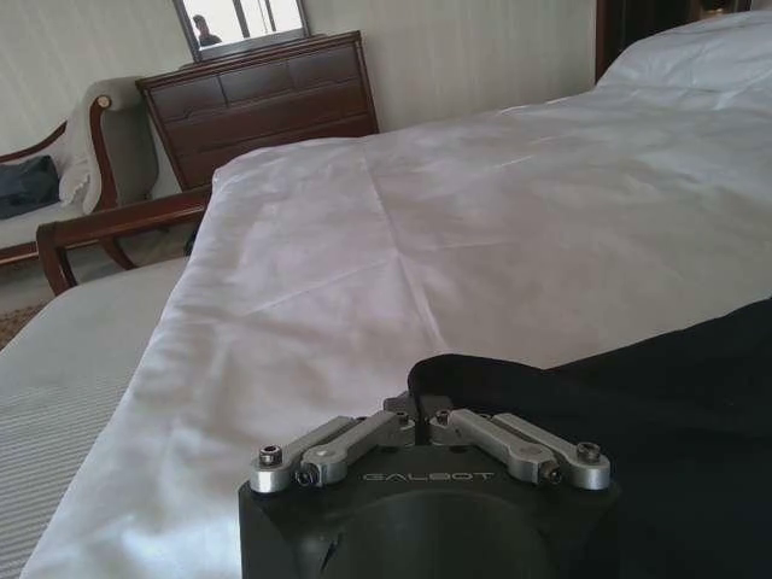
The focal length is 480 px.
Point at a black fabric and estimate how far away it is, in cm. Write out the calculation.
Location: (30, 181)
Edge pixels: (21, 163), (32, 210)
Apparent span = sqrt((32 - 21)**2 + (210 - 163)**2) = 48 px
Real span ~ 25.8 cm
Depth = focal length * real span / apparent span = 480 * 25.8 / 48 = 258.0 cm
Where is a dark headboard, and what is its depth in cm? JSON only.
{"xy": [625, 21], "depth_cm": 288.4}
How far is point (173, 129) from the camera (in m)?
2.49
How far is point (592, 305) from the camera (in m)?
0.39
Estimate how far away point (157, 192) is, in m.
2.98
